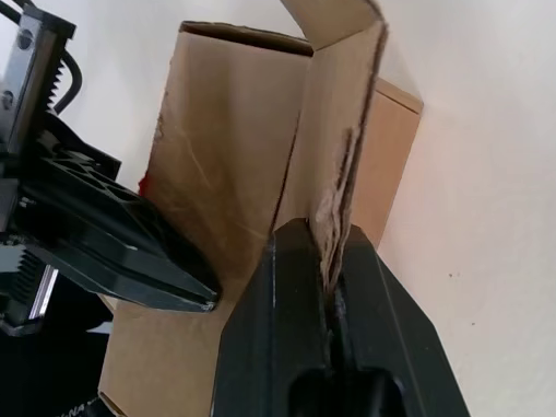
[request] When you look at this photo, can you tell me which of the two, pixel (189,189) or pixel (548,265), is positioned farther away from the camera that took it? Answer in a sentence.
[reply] Pixel (548,265) is further away.
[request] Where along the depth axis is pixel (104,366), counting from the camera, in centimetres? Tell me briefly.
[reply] Roughly 15.3 centimetres from the viewpoint.
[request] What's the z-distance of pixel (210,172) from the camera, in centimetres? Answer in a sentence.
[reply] Pixel (210,172) sits about 13.0 centimetres away.
